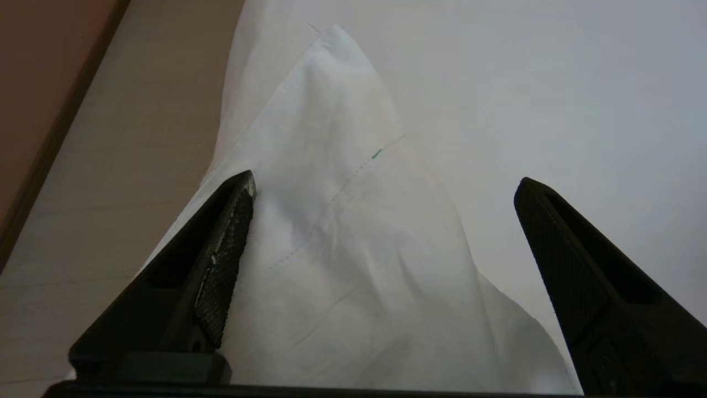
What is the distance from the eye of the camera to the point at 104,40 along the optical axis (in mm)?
1278

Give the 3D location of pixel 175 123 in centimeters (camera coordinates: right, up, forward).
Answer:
(-53.5, 23.9, 106.8)

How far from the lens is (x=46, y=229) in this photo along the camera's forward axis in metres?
0.86

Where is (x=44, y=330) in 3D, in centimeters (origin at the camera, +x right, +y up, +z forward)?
(-63.8, -25.9, 73.2)

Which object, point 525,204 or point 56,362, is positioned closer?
point 525,204

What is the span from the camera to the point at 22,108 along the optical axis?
0.92 metres

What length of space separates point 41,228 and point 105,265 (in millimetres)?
216

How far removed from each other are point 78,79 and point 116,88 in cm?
10.1

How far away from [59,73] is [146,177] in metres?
0.46

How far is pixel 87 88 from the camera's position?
1.15 m

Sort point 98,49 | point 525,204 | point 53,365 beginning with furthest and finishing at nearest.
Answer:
point 98,49 > point 53,365 > point 525,204

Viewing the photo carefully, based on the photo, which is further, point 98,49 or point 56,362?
point 98,49

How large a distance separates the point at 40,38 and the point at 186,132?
462 mm

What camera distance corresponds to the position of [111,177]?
95.1 cm

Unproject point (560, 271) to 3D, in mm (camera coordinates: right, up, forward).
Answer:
(53, -18, 93)

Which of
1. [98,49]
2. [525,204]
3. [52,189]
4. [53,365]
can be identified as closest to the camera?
[525,204]

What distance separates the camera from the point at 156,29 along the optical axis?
1348mm

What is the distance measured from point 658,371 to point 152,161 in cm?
111.6

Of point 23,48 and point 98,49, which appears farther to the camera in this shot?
point 98,49

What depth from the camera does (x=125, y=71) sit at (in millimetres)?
1207

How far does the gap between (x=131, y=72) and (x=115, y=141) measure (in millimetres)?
323

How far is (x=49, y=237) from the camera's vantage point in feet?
2.79

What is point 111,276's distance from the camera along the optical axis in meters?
0.80
